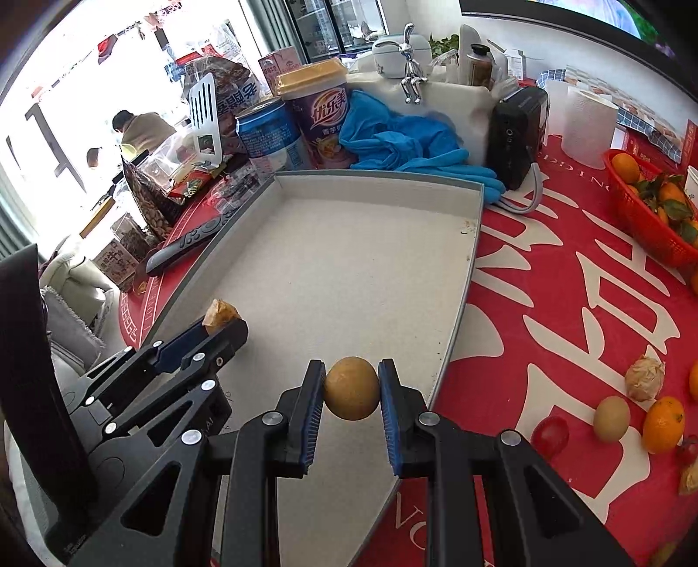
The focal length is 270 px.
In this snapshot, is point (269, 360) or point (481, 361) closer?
point (481, 361)

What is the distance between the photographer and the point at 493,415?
4.77 inches

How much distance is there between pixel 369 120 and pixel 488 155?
0.127m

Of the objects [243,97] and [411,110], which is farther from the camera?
[243,97]

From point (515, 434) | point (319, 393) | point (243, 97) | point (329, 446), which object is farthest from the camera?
point (243, 97)

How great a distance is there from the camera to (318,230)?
0.756ft

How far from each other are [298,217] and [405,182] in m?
0.109

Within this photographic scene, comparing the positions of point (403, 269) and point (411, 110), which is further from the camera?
point (411, 110)

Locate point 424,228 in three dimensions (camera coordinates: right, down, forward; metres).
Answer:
(0.057, -0.055, 0.202)

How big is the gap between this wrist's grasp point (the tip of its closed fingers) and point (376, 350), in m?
0.031

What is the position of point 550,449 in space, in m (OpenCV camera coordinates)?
(0.096, 0.073, 0.088)

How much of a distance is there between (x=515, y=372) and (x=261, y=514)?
14.4 centimetres

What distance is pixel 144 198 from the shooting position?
32.0cm

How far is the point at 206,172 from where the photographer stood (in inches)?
14.35

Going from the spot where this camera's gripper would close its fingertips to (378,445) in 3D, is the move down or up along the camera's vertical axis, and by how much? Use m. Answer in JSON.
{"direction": "down", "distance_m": 0.040}

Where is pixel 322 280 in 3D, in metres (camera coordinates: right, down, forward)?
(-0.021, -0.013, 0.197)

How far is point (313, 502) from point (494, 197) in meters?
0.255

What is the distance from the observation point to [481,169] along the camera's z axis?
199 millimetres

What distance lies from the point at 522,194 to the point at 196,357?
29.2cm

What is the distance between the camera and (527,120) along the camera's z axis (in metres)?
0.152

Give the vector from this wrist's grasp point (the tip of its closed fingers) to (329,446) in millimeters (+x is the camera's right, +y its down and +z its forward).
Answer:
(-13, 44, 1)

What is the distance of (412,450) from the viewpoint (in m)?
0.067

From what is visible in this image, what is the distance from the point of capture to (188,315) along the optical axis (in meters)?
0.204

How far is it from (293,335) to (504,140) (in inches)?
9.31

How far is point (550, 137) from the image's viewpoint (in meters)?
0.267

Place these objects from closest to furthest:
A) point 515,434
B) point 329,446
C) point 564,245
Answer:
point 515,434 → point 329,446 → point 564,245

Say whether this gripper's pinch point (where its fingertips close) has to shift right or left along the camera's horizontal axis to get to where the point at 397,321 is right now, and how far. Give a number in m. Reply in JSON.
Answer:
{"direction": "right", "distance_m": 0.027}
